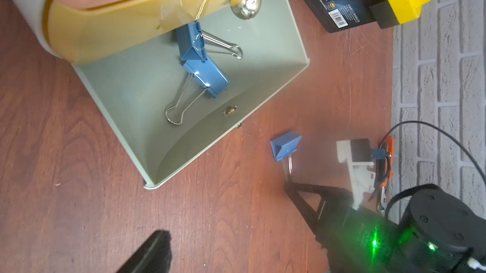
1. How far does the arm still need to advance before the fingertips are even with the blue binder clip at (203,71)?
7.2 inches
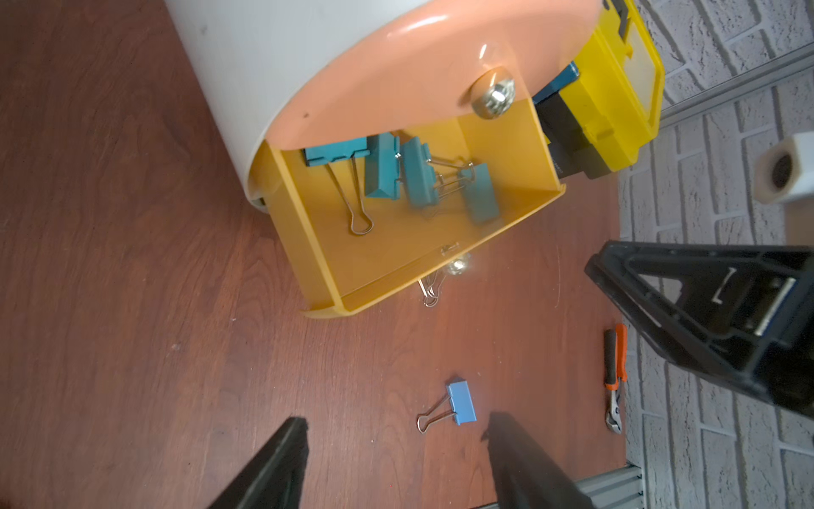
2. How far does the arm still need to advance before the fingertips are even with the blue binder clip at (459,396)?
7.6 inches
